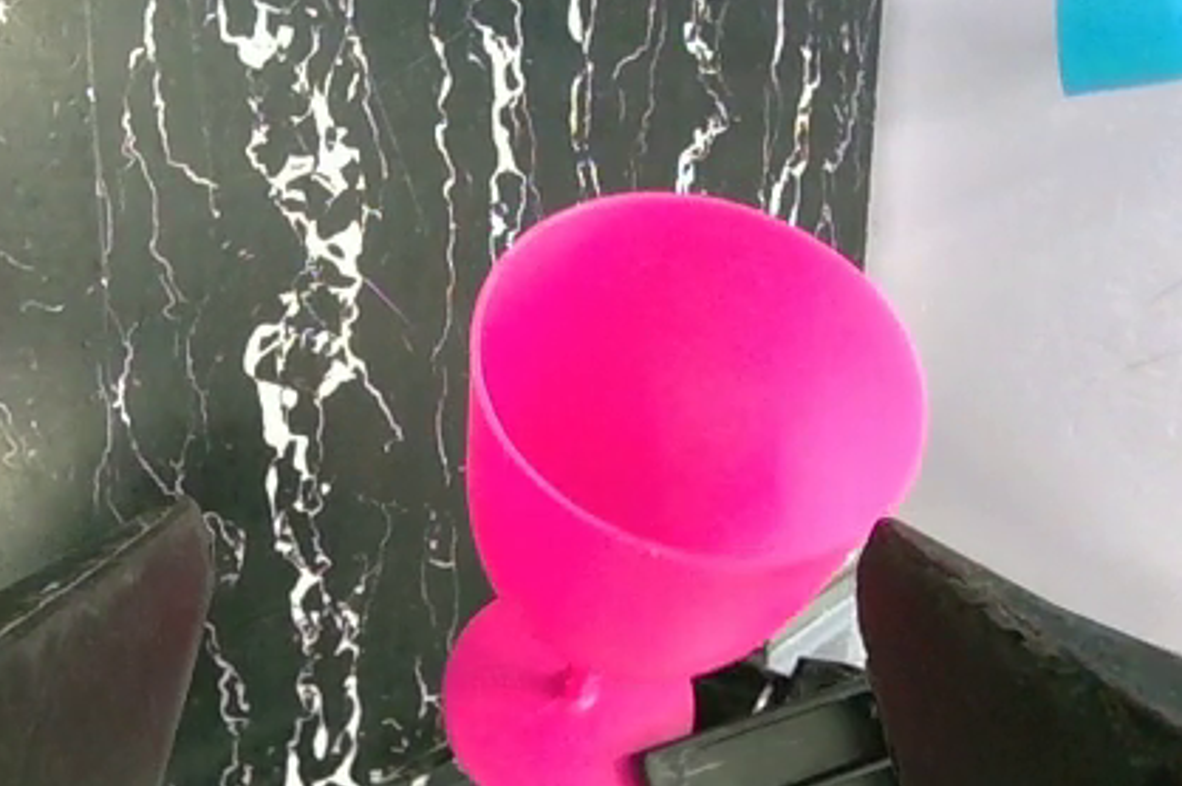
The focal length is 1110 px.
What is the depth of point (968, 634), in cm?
10.5
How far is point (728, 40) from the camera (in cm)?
62.5
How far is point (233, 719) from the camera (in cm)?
42.8
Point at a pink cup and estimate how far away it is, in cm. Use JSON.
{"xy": [694, 425], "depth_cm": 23.4}
